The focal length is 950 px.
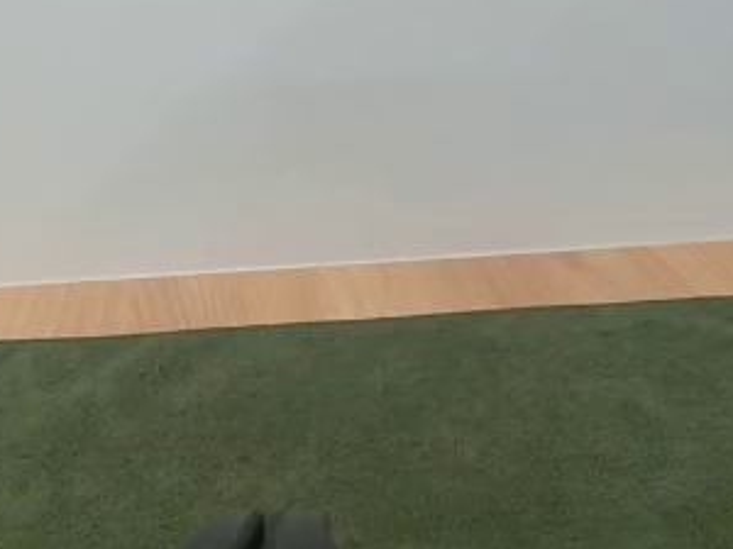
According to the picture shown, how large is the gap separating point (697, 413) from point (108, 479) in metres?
0.23

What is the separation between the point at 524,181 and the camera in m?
0.49

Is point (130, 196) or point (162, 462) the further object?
point (130, 196)

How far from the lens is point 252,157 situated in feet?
1.52

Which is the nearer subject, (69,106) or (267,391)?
(267,391)

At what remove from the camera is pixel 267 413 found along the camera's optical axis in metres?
0.38

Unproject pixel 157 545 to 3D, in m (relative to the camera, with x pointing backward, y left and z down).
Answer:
(-0.312, 0.069, 0.090)

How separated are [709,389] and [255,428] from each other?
0.614ft

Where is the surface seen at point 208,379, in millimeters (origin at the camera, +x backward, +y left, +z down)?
(-399, 66, 44)

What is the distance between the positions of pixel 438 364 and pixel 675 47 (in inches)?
7.83

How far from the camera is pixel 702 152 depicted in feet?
1.62

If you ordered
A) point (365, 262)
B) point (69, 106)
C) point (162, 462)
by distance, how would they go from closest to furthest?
point (162, 462) < point (69, 106) < point (365, 262)

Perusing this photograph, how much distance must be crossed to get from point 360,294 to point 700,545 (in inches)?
8.37

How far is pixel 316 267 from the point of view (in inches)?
19.57

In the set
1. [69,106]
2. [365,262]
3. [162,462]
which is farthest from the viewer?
[365,262]

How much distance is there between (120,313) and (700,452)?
0.878 feet

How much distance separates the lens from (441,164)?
479 mm

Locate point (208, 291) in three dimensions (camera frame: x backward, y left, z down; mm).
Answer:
(-474, 79, 9)

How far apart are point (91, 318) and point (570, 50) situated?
0.860 feet

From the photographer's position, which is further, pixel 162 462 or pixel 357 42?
pixel 357 42

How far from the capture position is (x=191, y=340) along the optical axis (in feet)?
1.39

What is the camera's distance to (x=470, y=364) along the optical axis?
408mm

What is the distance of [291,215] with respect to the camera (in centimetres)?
48.3
